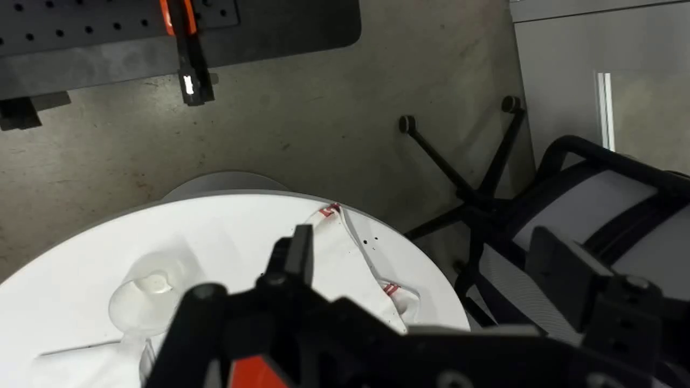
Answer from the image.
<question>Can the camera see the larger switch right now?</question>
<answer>No</answer>
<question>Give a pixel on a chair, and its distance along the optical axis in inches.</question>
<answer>(581,205), 32.6 inches</answer>
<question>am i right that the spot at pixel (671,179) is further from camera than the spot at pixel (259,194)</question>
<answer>Yes</answer>
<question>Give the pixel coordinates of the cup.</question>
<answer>(137,307)</answer>
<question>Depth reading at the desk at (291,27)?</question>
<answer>The desk at (291,27) sits about 17.8 inches away.</answer>
